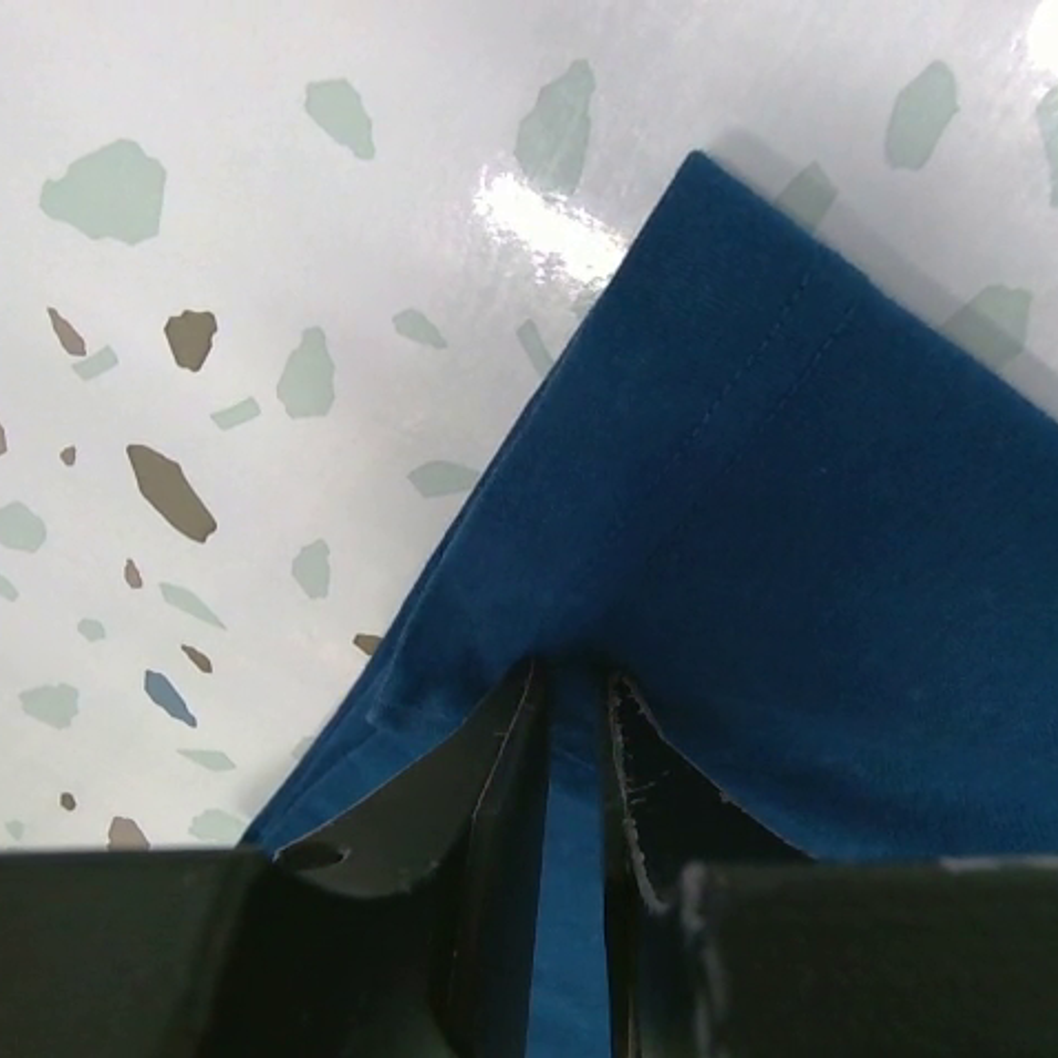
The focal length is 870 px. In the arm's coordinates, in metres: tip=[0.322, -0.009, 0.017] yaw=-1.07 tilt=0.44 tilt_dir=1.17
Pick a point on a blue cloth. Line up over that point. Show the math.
Blue cloth: pixel (910, 620)
Spot straight below the gripper: (573, 675)
Offset right in the image ≈ 0.053 m
Offset up in the image ≈ 0.019 m
Image right, in the arm's axes = (cos(yaw), sin(yaw)) = (cos(-1.07), sin(-1.07)) = (0.480, -0.877)
Image up, in the arm's axes = (-sin(yaw), cos(yaw)) = (0.877, 0.480)
Move = offset right × image right + offset up × image up = 0.053 × (0.480, -0.877) + 0.019 × (0.877, 0.480) = (0.042, -0.037) m
Target = tip + move = (0.322, -0.009) + (0.042, -0.037) = (0.364, -0.046) m
Length of the move = √(0.042² + (-0.037)²) = 0.056 m
Lined up before the move (within 0.02 m)? 0.056 ≥ 0.02, so no
